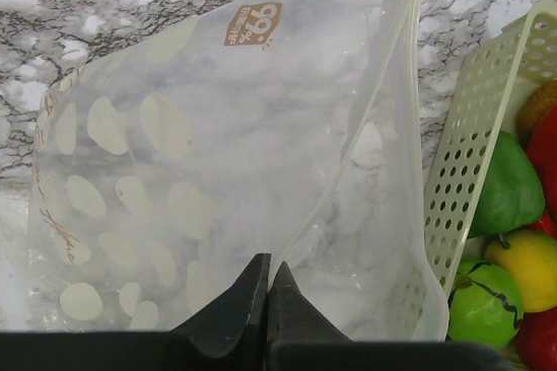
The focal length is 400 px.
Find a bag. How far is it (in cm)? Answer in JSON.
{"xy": [253, 131], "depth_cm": 32.7}
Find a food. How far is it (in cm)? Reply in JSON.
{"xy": [484, 301], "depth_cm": 30.1}
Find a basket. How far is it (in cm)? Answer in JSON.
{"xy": [491, 102], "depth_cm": 30.1}
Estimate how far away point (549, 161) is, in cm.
31.8
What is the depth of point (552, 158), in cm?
31.5
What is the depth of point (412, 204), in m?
0.356
